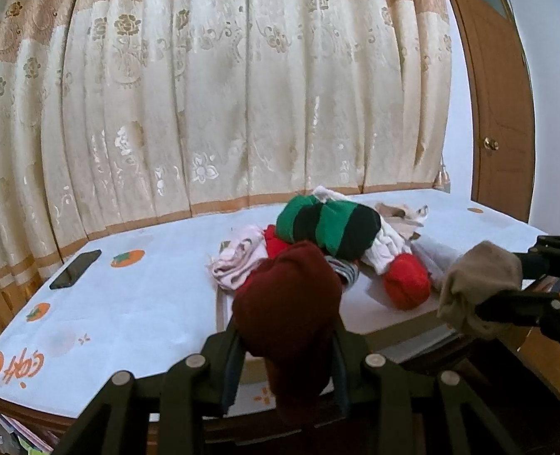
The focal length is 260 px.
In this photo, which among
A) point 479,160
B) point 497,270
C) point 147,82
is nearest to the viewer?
point 497,270

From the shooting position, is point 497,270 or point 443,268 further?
point 443,268

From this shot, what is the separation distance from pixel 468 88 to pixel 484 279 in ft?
3.89

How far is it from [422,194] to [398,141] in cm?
18.8

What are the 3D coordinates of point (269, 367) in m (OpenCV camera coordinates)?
(-0.005, 0.058, 0.094)

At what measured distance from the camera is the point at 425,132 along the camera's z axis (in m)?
0.71

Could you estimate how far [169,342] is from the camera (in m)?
0.23

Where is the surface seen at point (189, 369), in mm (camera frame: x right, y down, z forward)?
(-30, 45, 69)

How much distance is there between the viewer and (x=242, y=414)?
15.0 cm

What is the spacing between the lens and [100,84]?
17.85 inches

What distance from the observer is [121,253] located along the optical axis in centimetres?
48.5

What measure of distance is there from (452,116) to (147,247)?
114.1cm

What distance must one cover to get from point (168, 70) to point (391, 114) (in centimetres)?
63.7

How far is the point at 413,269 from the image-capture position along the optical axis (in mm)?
239

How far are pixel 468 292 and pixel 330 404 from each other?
0.442 feet

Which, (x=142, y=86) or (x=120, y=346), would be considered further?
(x=142, y=86)

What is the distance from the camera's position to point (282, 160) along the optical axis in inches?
26.72

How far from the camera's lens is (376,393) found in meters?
0.06

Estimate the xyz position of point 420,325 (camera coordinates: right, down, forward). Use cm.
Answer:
(13.4, 9.1, 20.1)

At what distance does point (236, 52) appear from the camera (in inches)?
21.49

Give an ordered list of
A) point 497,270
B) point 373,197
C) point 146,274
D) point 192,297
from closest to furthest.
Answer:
point 497,270 < point 192,297 < point 146,274 < point 373,197

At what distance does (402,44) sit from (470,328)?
84.8 cm

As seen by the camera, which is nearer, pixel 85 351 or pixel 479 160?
pixel 85 351
